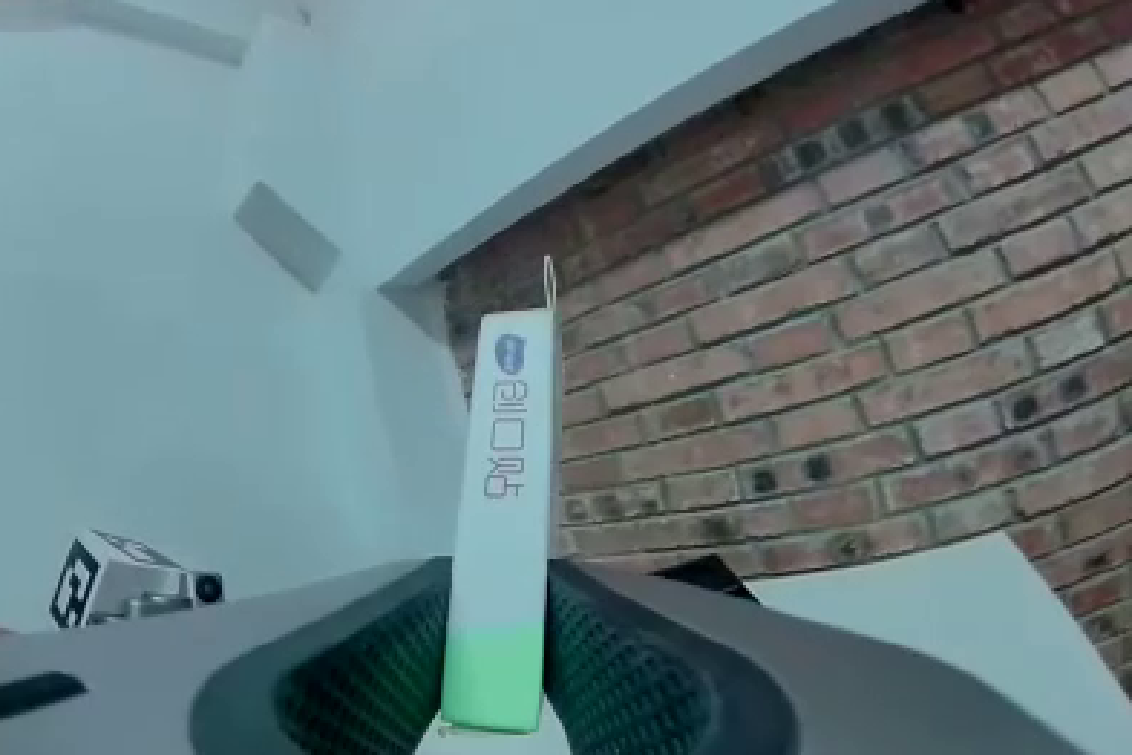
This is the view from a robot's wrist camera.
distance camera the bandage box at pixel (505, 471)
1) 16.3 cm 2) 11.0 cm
2
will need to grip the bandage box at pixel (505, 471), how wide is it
2.3 cm
